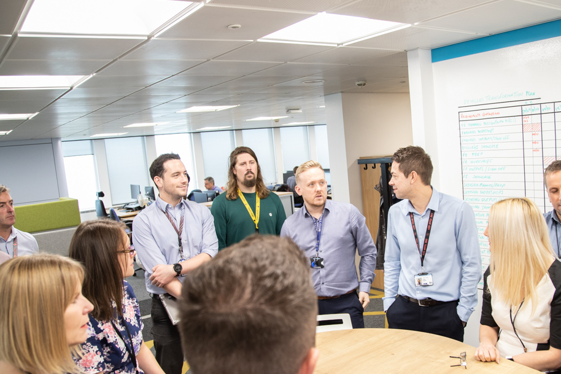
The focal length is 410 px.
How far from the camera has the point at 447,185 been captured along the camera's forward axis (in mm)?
3578

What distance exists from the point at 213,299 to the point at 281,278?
101mm

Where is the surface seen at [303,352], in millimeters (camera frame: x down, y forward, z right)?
(242, 603, 34)

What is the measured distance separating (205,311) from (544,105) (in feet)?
10.2

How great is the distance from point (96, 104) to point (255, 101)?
7.52 feet

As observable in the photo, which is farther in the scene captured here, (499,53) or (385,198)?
(385,198)

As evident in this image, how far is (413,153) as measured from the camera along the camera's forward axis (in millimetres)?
2484

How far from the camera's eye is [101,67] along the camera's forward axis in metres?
3.00

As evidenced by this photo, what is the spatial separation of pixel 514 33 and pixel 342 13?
1562 millimetres

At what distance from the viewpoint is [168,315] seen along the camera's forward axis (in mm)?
2538

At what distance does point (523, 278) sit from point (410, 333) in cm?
58

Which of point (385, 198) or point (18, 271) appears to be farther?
point (385, 198)

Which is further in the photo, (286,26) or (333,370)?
(286,26)

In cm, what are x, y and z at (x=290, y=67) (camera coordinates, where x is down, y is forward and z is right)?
(-109, 375, 9)

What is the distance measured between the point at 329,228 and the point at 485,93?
5.75 ft

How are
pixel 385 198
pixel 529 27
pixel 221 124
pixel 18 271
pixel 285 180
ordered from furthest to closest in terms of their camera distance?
1. pixel 285 180
2. pixel 221 124
3. pixel 385 198
4. pixel 529 27
5. pixel 18 271

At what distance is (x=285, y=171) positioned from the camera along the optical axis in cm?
1553

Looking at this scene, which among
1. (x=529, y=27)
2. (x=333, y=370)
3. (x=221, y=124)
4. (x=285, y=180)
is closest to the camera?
(x=333, y=370)

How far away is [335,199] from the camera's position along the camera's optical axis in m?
5.99

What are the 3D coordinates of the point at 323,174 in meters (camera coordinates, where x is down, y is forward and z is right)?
(-0.08, 2.70, 0.28)

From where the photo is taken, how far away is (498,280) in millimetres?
1840

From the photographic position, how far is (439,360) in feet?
5.66

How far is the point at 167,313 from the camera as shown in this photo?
2521mm
